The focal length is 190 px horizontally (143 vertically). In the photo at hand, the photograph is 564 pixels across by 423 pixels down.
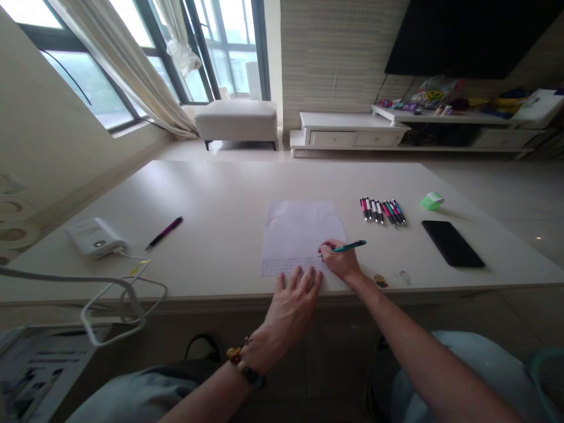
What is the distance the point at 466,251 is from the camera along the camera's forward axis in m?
0.413

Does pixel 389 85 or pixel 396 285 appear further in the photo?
pixel 389 85

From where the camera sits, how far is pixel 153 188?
1.782 metres

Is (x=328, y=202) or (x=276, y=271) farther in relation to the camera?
(x=328, y=202)

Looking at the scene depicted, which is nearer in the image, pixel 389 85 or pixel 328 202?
pixel 328 202

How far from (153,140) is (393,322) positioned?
7.515 feet

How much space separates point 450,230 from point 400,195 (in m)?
0.586

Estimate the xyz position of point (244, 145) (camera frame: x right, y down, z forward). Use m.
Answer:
(-0.358, -0.852, 1.835)

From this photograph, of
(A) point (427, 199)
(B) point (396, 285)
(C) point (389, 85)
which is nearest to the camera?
(B) point (396, 285)

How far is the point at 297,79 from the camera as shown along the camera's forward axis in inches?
59.85

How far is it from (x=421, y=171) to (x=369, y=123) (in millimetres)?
1021

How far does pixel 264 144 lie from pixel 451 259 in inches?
71.88

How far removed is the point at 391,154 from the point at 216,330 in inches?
92.21

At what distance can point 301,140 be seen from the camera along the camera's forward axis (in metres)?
1.648

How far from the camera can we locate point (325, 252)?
37.2cm

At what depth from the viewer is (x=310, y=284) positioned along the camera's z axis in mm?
349

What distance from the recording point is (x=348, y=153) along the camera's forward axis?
1.924 meters

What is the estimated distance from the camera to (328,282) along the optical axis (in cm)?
37.4

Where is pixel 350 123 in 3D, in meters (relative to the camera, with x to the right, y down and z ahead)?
(0.591, -1.004, 1.519)

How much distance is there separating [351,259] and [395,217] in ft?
0.872

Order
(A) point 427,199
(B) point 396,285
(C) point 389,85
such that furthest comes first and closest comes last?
1. (C) point 389,85
2. (A) point 427,199
3. (B) point 396,285

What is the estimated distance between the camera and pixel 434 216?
1.649 ft

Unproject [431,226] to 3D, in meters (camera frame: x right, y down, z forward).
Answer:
(0.413, 0.057, 0.476)
